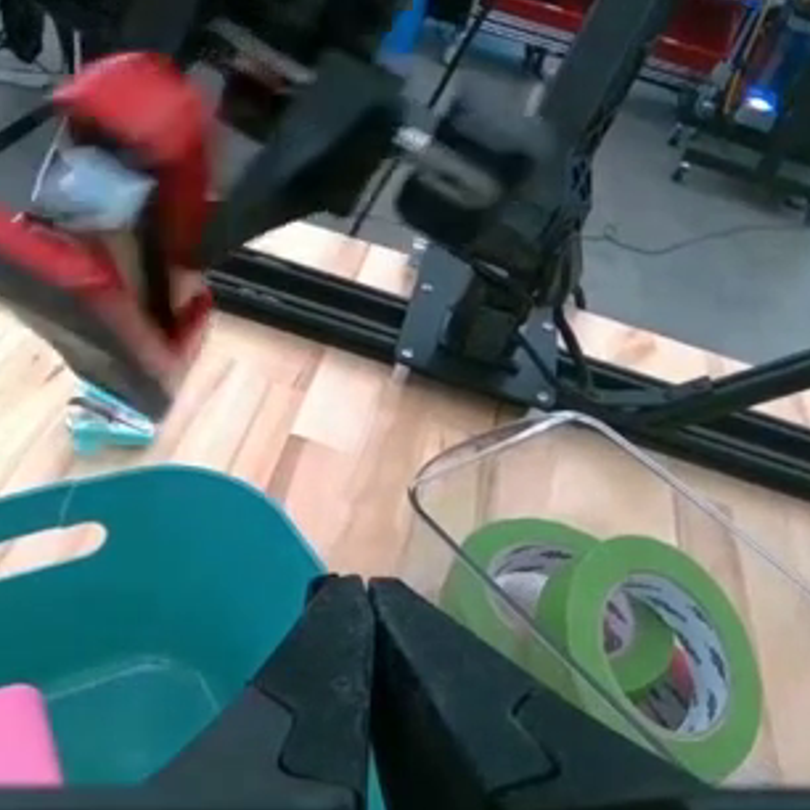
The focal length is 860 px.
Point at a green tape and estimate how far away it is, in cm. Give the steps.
Location: (636, 567)
Edge pixels: (552, 581), (761, 711)
Size in pixels = √((761 - 552)² + (711 - 581)²) = 246 px
Actual size ≈ 12.1 cm
Depth = focal length · actual size / size in pixels = 860 · 12.1 / 246 = 42.3 cm
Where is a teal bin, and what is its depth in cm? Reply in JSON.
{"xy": [136, 628], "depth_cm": 41.0}
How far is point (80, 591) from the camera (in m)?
0.384
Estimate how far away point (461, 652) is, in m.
0.082
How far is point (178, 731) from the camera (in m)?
0.406
